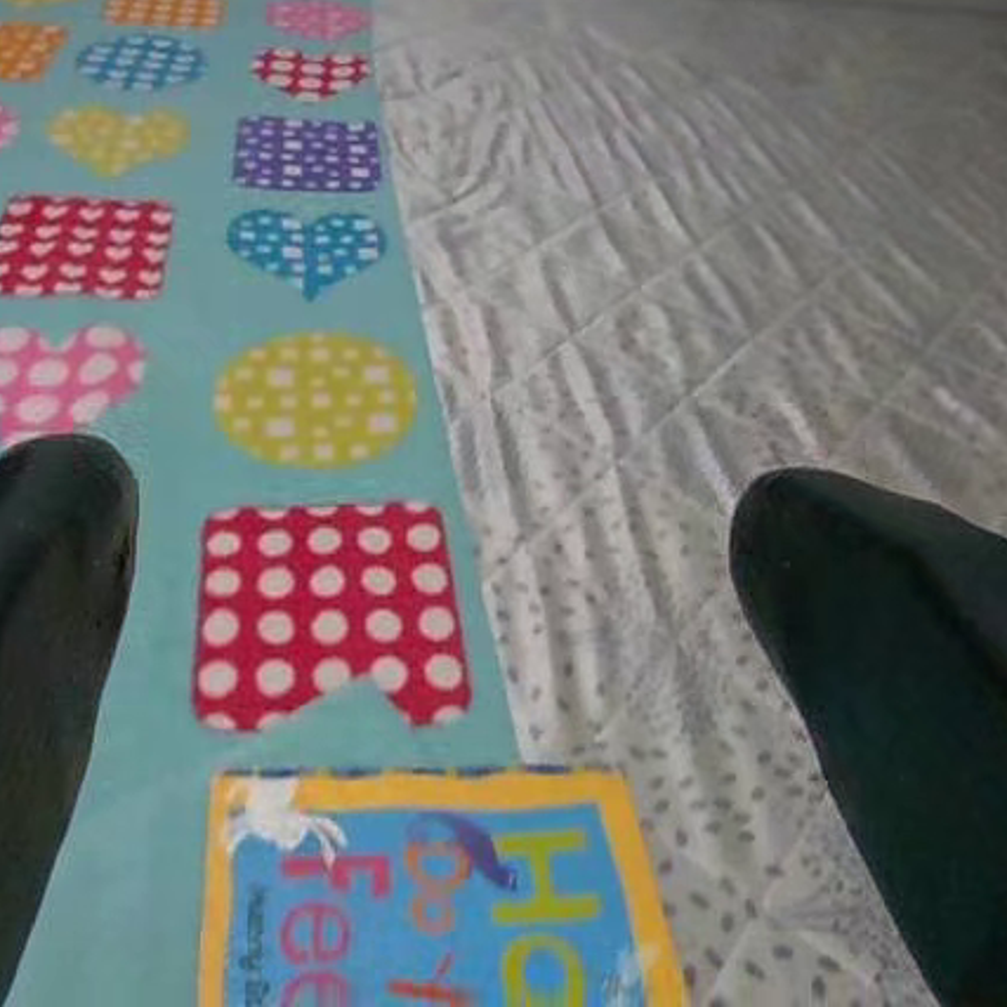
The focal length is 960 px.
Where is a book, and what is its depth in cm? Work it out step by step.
Position in the image: (435, 906)
Edge pixels: (208, 887), (656, 887)
Size in the image = 656 - 208 = 448 px
True size ≈ 18.0 cm
Distance from the camera = focal length × true size / size in the image = 960 × 18.0 / 448 = 38.6 cm
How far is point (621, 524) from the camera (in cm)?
55.8
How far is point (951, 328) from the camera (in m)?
0.750
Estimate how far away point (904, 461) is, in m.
0.624
